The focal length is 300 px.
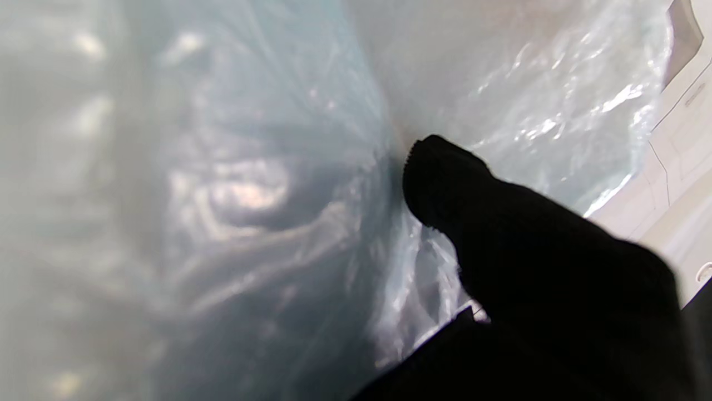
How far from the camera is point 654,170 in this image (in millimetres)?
620

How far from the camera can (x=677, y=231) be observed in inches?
26.93

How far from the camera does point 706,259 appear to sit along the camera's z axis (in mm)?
739

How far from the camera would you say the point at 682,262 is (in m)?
0.716

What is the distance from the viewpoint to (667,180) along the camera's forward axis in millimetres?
637

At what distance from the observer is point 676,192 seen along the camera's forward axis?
0.653m

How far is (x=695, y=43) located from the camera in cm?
58.2

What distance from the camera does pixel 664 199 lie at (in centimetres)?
64.8
